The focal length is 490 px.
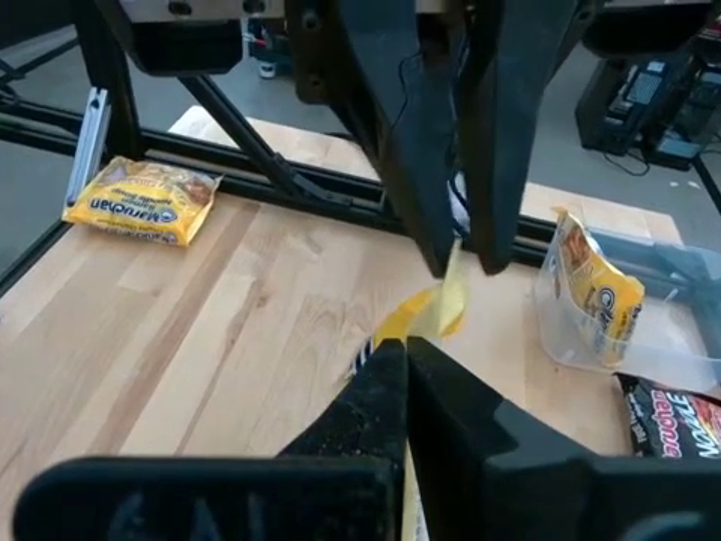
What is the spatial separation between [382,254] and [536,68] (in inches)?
17.90

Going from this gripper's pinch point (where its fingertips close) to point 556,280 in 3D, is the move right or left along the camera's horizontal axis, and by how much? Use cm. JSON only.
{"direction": "right", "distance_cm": 19.1}

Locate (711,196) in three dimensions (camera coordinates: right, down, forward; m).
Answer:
(1.776, -0.377, 2.468)

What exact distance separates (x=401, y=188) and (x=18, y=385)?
422 mm

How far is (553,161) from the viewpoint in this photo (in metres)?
2.491

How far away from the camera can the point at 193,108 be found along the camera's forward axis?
0.740 meters

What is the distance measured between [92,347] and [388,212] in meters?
0.354

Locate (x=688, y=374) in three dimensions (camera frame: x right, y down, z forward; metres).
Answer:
(0.316, 0.101, 0.468)

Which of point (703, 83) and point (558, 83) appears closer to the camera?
point (703, 83)

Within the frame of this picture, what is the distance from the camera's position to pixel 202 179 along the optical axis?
58.0 cm

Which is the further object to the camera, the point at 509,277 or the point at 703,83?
the point at 703,83

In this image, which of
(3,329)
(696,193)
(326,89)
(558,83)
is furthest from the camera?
(558,83)

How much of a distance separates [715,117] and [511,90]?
3.027 metres

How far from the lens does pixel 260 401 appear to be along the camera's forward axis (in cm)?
41.9

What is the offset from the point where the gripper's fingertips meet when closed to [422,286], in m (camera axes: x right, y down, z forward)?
(0.061, -0.001, 0.436)

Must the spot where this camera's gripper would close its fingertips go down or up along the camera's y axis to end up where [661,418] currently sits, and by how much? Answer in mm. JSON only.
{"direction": "down", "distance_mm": 111}

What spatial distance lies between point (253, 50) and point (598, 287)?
8.686 feet

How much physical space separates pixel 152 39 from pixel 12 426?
0.367 meters

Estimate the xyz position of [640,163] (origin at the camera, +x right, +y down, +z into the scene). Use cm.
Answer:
(149.5, -57.4, 260.3)

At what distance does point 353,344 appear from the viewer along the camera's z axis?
0.476 metres

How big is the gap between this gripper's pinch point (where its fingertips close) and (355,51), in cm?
7.2

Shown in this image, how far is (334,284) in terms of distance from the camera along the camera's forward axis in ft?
1.733

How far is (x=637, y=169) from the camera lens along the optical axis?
8.408ft

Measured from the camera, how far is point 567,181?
2.371m

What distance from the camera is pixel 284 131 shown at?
2.390 feet

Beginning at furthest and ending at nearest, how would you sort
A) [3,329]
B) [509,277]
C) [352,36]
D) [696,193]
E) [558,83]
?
[558,83] → [696,193] → [509,277] → [3,329] → [352,36]
